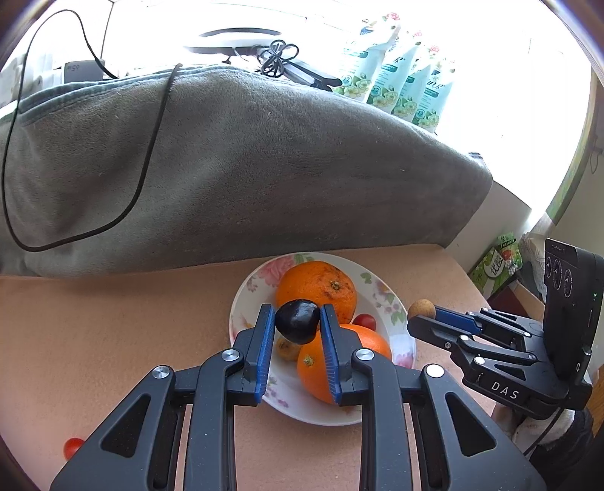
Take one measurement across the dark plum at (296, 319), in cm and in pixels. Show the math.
Real size ~ 2.4 cm
Edges: (291, 342), (302, 299)
Size in the image = sqrt((302 - 291)**2 + (342 - 299)**2) = 44 px
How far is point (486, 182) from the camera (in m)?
0.297
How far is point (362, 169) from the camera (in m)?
0.209
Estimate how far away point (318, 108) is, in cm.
15.7
